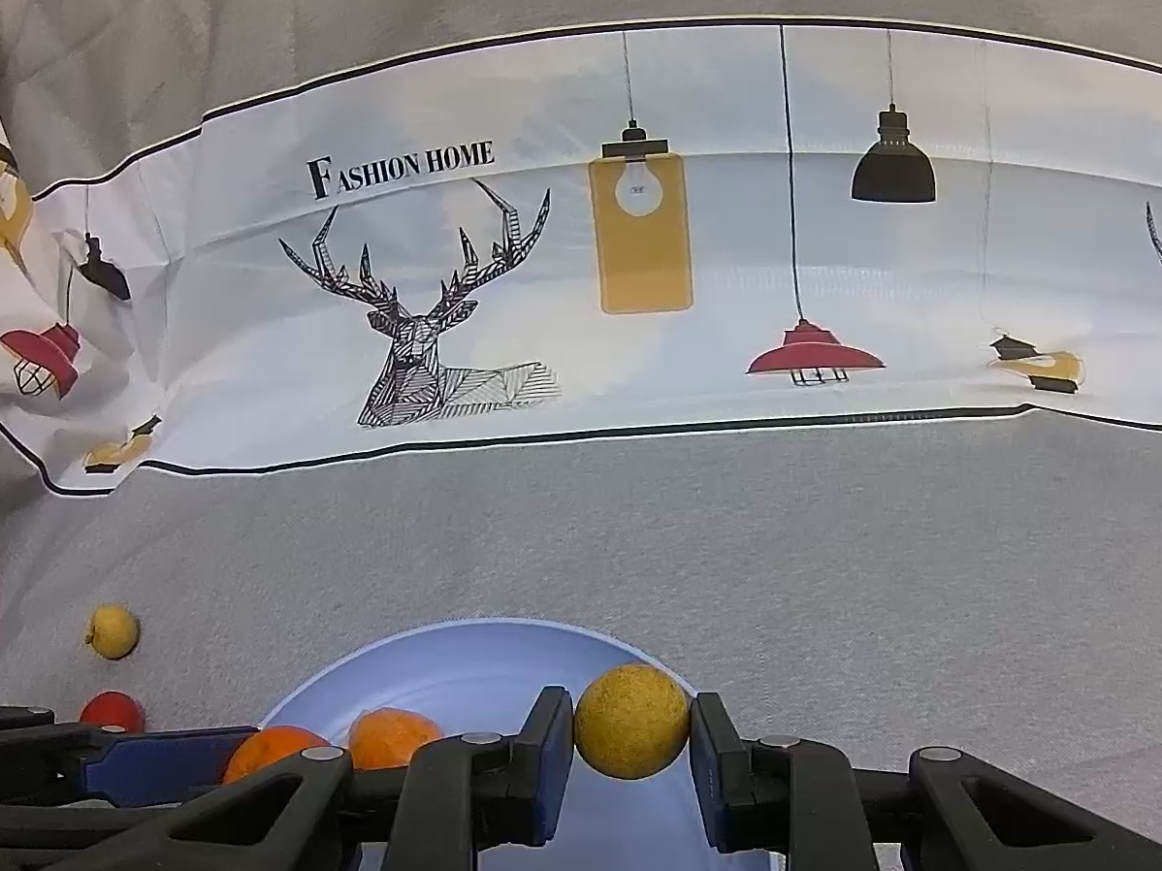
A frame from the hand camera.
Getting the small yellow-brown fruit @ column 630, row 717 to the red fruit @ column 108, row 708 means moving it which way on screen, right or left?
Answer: Left.
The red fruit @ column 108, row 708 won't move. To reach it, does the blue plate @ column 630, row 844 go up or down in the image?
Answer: Up.
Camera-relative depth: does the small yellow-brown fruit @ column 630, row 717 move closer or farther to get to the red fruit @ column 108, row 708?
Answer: Farther.
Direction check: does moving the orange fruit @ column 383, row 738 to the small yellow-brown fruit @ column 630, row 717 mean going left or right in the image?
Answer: Right.
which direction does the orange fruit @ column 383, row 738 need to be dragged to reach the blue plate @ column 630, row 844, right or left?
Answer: Right.
